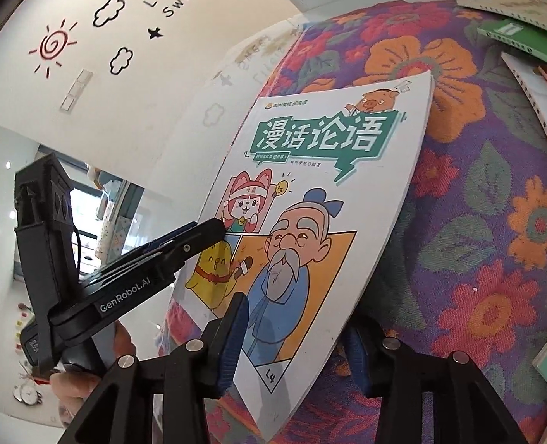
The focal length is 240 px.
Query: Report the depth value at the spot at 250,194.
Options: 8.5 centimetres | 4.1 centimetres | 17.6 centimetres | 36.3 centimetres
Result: 17.6 centimetres
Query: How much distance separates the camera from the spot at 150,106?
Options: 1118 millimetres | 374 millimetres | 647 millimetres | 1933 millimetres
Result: 1118 millimetres
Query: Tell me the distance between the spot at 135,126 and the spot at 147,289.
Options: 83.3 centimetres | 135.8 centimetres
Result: 135.8 centimetres
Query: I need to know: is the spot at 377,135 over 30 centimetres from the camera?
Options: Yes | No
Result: No
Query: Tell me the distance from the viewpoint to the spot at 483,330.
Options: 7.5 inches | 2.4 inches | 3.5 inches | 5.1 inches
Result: 2.4 inches
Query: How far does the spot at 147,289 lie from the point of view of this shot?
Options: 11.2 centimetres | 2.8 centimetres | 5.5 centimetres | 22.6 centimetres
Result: 11.2 centimetres
